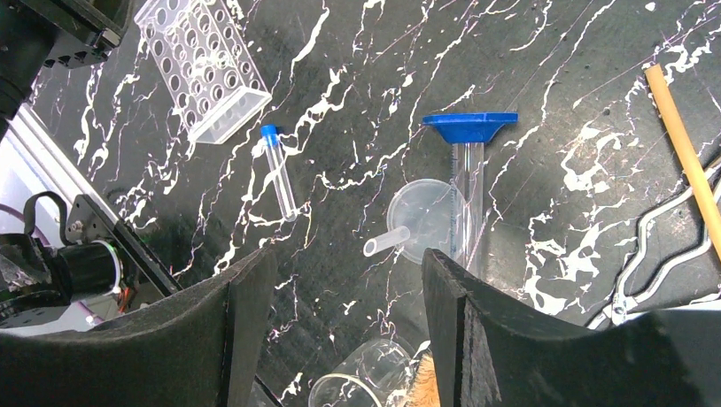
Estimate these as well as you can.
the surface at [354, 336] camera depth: 0.319 m
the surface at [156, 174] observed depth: 0.415 m
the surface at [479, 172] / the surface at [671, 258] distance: 0.120 m
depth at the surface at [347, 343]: 0.323 m
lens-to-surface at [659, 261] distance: 0.220 m
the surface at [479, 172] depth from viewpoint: 0.255 m
